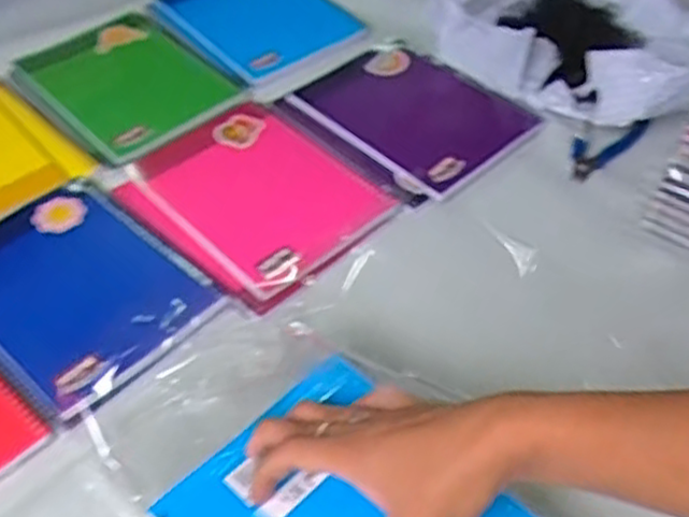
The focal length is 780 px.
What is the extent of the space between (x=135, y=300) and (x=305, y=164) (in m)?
0.20

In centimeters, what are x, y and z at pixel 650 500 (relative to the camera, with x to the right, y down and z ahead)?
(13.4, 10.6, 34.0)

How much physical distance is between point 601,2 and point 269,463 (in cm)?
65.9

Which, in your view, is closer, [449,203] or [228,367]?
[228,367]

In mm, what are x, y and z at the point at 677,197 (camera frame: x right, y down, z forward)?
(255, -47, 598)

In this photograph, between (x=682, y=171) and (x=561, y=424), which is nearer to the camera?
(x=561, y=424)

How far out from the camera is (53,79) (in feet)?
2.60

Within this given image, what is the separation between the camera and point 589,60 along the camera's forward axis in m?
0.68

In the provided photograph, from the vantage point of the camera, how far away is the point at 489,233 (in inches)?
24.27

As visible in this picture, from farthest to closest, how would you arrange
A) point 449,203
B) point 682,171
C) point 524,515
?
point 449,203 > point 682,171 > point 524,515

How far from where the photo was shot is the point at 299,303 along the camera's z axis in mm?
585

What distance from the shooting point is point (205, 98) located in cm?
75.4

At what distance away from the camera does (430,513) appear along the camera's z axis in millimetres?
368

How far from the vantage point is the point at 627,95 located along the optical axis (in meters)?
0.67

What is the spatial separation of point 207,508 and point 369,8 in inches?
25.79

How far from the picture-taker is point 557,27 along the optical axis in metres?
0.80

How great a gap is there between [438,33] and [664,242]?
0.31 metres

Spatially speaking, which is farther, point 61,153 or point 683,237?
point 61,153

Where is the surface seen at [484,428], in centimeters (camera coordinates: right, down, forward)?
(6.4, 7.8, 35.7)

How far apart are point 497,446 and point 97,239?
395mm

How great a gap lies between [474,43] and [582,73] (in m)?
0.12

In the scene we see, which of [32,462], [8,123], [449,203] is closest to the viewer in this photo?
[32,462]

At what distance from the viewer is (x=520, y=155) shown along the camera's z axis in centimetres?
67.2
